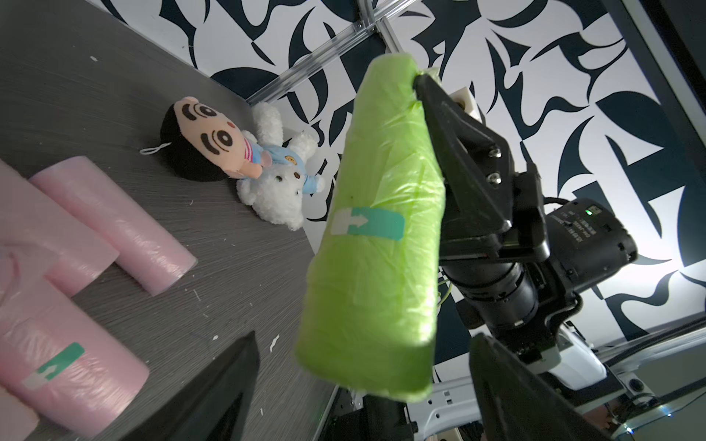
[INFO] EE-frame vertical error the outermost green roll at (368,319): 2.5 cm up
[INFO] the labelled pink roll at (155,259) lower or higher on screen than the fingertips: Higher
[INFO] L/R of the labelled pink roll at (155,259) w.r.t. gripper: Left
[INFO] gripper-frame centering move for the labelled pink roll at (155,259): 20.9 cm left, 6.6 cm down
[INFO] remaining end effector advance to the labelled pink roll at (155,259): 14.2 cm
